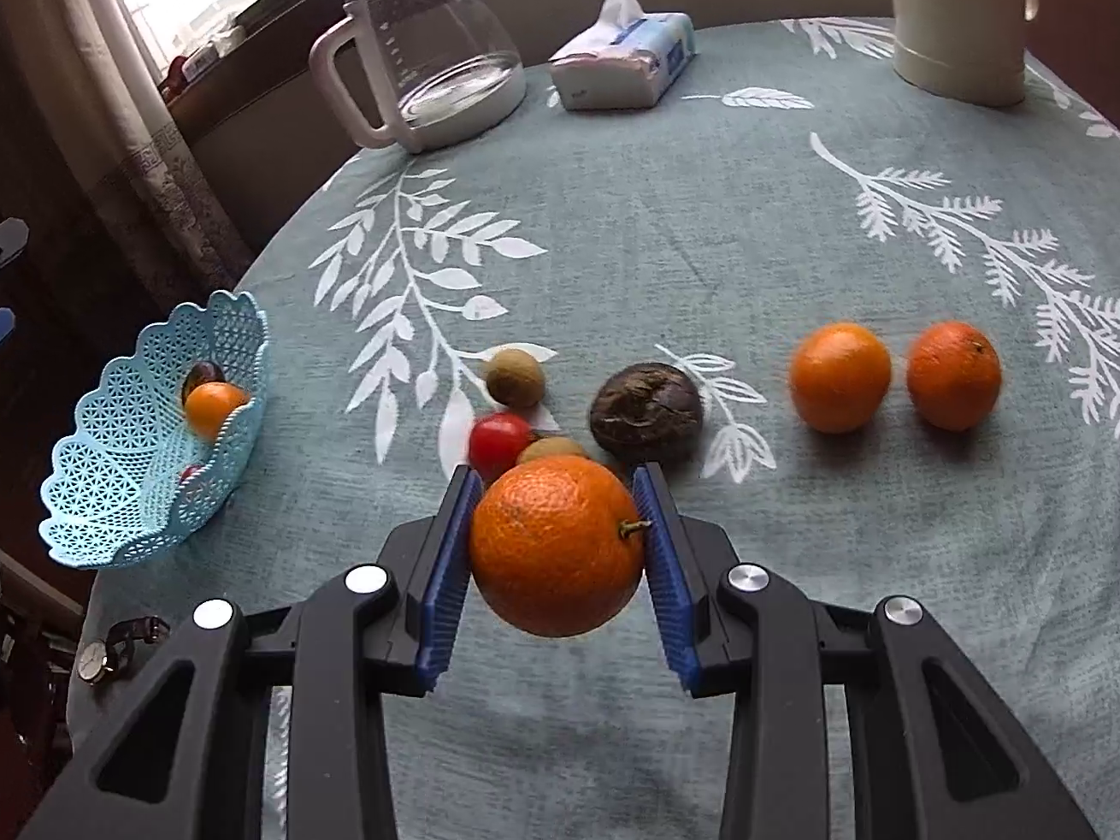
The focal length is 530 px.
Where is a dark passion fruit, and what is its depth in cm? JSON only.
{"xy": [645, 411], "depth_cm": 18.7}
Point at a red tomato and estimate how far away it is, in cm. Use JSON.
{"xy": [500, 444], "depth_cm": 20.0}
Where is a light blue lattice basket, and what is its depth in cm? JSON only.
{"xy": [135, 465], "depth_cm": 28.6}
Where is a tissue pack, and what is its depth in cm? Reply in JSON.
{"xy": [622, 55], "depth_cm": 37.7}
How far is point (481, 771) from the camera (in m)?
0.132
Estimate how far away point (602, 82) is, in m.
0.399
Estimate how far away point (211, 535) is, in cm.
23.7
